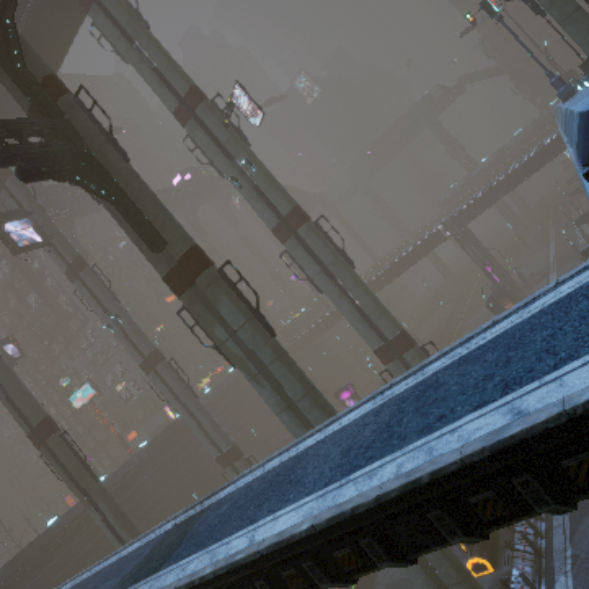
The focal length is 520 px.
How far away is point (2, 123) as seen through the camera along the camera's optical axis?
57.3 feet

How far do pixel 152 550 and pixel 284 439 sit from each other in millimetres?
43339

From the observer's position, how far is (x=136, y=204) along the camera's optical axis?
20426 mm

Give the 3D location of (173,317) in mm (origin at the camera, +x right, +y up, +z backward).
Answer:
(-18237, -3568, -75665)

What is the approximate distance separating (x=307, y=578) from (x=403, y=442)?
3.40 meters

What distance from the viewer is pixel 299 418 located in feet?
67.1

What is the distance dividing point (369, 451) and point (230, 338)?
40.7ft

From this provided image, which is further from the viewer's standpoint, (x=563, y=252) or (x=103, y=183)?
(x=563, y=252)

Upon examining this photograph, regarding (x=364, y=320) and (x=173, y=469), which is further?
(x=173, y=469)

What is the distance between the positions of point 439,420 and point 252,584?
17.2 ft

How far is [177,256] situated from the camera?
20344 millimetres

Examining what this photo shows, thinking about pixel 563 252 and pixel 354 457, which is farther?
pixel 563 252

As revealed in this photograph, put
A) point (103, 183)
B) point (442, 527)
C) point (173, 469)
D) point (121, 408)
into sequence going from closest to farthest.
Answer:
point (442, 527)
point (103, 183)
point (173, 469)
point (121, 408)

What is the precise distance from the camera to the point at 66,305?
2638 inches

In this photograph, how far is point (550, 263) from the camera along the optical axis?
217 feet

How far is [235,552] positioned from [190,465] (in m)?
43.1

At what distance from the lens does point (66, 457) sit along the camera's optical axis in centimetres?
2765

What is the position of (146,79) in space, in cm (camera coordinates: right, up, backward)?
(-890, 1254, -3075)

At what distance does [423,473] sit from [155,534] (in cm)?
1198

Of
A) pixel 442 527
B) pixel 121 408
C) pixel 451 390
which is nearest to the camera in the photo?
pixel 442 527

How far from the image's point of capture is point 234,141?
29752 mm

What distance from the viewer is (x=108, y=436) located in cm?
7065

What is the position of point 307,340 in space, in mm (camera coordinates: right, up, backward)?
(1336, -6450, -71422)
